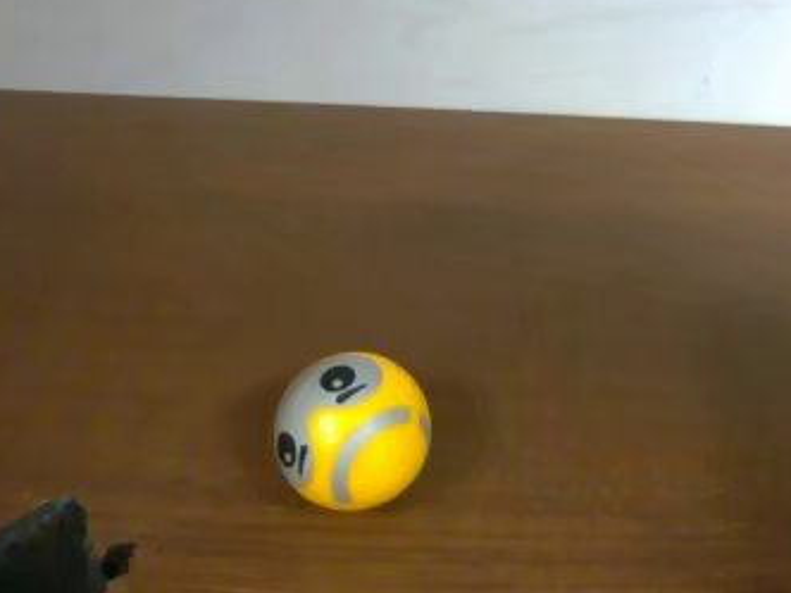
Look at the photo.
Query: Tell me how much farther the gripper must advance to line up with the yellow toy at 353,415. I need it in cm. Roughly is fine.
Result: 15 cm ahead.
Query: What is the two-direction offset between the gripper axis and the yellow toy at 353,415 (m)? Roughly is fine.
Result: It's 0.04 m to the left and 0.10 m down.
